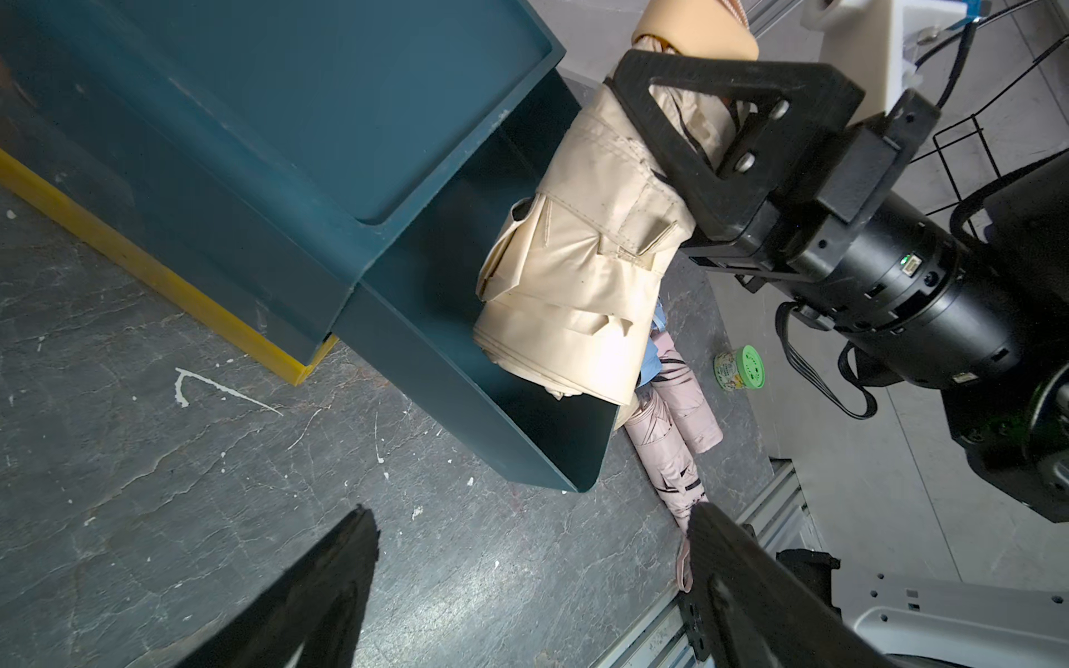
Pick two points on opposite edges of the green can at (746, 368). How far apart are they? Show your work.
Real size: about 7.9 cm
Endpoints: (716, 376), (763, 364)
Size in pixels = sqrt((763 - 716)^2 + (376 - 364)^2) = 49 px
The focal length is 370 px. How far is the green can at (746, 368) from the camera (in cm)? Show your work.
Distance = focal length * real size / size in pixels = 370 * 7.9 / 49 = 59.7 cm
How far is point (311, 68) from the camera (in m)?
0.126
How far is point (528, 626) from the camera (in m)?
0.342
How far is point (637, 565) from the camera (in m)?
0.436
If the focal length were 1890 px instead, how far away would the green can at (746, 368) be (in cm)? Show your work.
Distance = focal length * real size / size in pixels = 1890 * 7.9 / 49 = 304.7 cm
